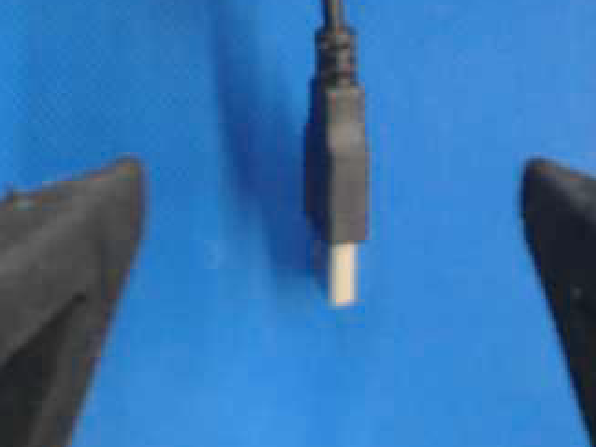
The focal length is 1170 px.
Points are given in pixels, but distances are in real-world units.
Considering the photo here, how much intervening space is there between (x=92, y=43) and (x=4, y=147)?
2.4 centimetres

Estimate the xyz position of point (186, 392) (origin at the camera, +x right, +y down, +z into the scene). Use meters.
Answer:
(-0.020, 0.030, 0.212)

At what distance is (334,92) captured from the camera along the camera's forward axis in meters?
0.176

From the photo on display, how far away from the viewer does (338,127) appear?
176 mm

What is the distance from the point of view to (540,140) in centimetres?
21.8

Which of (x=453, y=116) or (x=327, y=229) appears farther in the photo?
(x=453, y=116)

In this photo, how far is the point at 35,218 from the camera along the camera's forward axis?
0.121 meters

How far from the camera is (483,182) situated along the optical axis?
0.712 ft

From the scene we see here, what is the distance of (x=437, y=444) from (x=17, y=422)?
0.111 metres

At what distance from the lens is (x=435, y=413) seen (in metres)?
0.218

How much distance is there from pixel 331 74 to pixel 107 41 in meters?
0.048

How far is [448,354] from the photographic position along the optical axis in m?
0.218

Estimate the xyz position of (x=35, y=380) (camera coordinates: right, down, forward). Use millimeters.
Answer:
(-28, 17, 128)

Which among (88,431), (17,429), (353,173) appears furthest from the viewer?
(88,431)

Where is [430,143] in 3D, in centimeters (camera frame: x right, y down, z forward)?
(2.4, -1.5, 21.5)

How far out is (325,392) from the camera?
0.215 meters

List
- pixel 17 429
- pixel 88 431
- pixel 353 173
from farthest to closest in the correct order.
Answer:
pixel 88 431 > pixel 353 173 > pixel 17 429

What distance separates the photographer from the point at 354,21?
212 millimetres

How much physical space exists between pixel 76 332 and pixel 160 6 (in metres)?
0.088

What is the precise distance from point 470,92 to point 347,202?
48 mm

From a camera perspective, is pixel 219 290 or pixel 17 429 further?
pixel 219 290

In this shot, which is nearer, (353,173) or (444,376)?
(353,173)

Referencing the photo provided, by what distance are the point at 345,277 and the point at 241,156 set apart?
1.18 inches
